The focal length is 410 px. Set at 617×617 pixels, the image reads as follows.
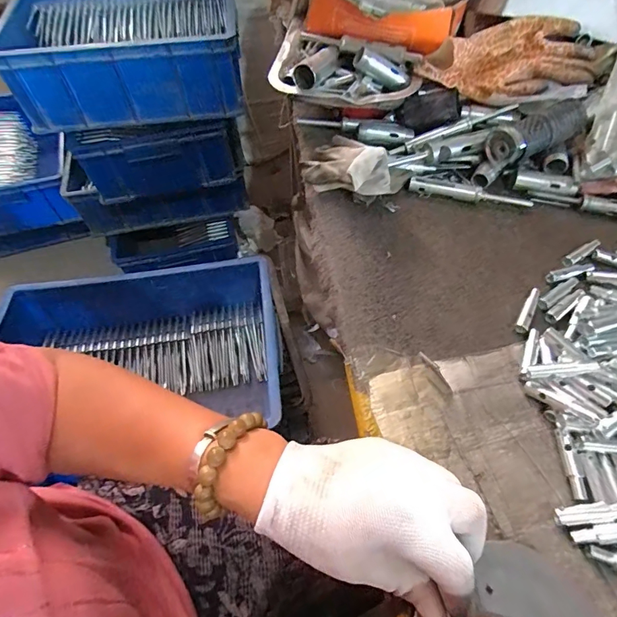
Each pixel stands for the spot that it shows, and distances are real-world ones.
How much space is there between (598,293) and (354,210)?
9.95 inches

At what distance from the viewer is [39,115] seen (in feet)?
2.359

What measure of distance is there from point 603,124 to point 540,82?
0.275 ft

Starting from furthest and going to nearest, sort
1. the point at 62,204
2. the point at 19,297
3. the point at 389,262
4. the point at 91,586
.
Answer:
the point at 62,204 > the point at 19,297 > the point at 389,262 > the point at 91,586

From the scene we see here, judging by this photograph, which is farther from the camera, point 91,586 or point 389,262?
point 389,262

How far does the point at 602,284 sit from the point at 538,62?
10.64 inches

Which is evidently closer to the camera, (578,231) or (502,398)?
(502,398)

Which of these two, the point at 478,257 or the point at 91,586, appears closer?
the point at 91,586

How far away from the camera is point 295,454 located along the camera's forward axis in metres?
0.272

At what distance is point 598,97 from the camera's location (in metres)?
0.454

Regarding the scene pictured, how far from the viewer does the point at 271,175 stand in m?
1.421

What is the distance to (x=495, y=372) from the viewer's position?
1.154 ft

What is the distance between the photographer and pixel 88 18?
2.631 feet

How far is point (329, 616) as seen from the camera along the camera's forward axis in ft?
1.427

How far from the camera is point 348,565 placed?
0.240 m

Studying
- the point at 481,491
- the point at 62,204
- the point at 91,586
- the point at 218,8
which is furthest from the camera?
the point at 62,204

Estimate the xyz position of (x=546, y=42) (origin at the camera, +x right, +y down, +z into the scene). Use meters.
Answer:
(0.279, -0.311, 0.468)

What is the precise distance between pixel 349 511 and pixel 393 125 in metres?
0.447

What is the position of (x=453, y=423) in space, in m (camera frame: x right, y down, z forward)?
(0.116, 0.092, 0.327)

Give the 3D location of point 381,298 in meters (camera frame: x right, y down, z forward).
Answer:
(0.070, -0.010, 0.389)

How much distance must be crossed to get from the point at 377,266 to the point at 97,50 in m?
0.594

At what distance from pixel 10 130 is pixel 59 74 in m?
0.590

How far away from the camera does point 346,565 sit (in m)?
0.240
